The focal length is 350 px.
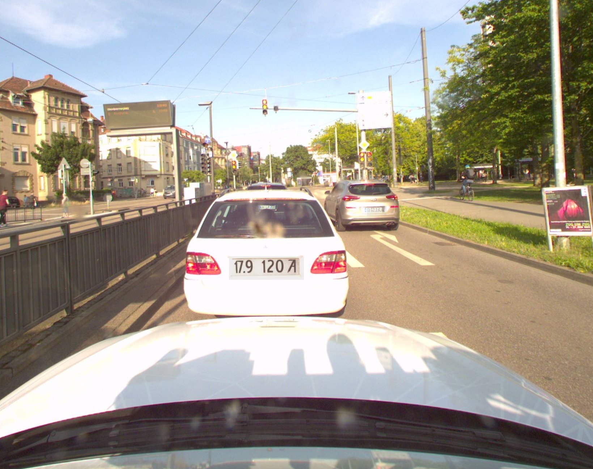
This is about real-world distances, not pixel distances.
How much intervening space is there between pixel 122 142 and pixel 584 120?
76.2m

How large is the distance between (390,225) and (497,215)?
3932mm

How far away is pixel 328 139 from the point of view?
221ft

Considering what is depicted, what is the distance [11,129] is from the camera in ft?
134

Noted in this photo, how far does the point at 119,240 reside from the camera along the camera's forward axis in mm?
4797

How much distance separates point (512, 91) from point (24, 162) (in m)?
53.3

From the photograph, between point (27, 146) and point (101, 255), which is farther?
point (27, 146)

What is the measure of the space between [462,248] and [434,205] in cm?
967

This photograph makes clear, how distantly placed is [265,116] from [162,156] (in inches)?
2443

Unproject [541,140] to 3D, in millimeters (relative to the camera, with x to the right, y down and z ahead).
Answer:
(10271, -4029, 15391)

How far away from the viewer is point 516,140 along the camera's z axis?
16.4 metres

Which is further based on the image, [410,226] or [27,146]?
[27,146]

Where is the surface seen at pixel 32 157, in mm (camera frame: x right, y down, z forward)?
(-30086, -8527, 36619)

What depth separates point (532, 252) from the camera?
7.17 meters

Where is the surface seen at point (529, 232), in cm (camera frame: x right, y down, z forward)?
(535, -10, 873)

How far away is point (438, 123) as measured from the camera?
2314cm

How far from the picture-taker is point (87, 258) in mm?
3999

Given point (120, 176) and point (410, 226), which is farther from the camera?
point (120, 176)

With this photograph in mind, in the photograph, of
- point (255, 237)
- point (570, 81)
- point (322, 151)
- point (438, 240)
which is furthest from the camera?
point (322, 151)

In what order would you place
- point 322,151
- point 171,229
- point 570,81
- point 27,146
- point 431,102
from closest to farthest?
point 171,229, point 570,81, point 431,102, point 27,146, point 322,151

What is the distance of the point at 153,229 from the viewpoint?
6229 millimetres

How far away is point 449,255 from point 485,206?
899 cm

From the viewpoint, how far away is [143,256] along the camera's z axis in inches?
226
